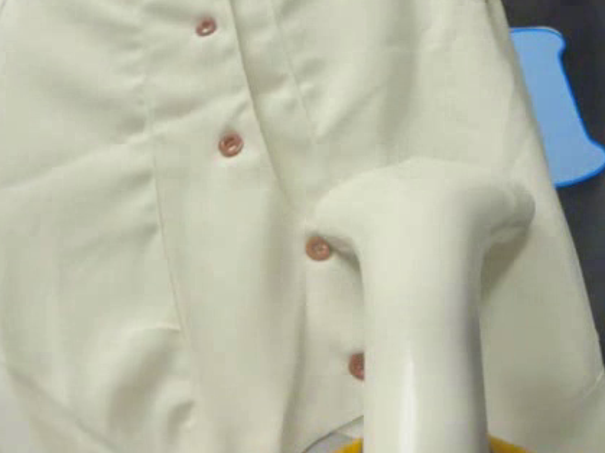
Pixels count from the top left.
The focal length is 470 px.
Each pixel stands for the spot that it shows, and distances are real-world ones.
I want to know how far point [436, 426] is from point [173, 32]. approximately 11.6 inches
Work out how far point [436, 426] is from the camera's viewpoint. approximately 4.2 inches
Kindly provide the distance between point [419, 78] and point [263, 295]. approximately 6.8 inches
